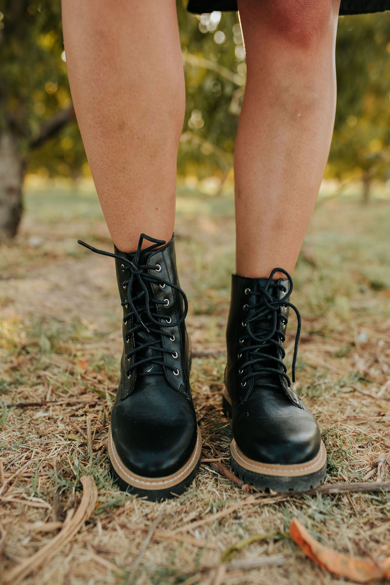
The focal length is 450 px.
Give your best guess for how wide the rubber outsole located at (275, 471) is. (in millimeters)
About 103 mm
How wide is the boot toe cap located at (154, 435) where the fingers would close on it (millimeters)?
About 102 mm
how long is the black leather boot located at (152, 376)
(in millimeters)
About 324 mm
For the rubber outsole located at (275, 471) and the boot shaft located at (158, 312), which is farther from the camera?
The boot shaft
